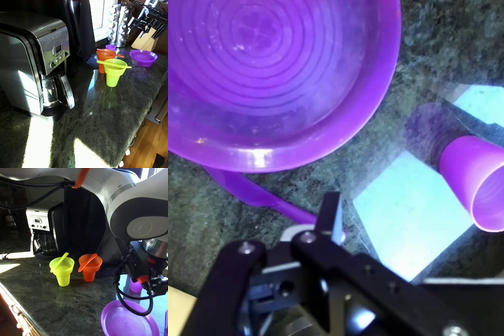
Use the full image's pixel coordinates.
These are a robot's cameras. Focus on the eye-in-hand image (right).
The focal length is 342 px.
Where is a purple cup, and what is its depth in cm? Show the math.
Pixel: (463, 164)
Edges: (472, 218), (503, 147)
Size in the image = sqrt((503 - 472)**2 + (218 - 147)**2) = 77 px
Real size ~ 7.5 cm
Depth = focal length * real size / size in the image = 342 * 7.5 / 77 = 33.3 cm
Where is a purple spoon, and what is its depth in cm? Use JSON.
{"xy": [258, 193], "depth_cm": 32.4}
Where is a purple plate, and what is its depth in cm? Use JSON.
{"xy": [253, 94], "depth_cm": 23.9}
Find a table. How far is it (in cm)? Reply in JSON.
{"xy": [184, 205], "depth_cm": 31.1}
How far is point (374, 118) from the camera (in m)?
0.33
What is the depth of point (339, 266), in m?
0.09
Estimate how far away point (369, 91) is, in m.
0.24
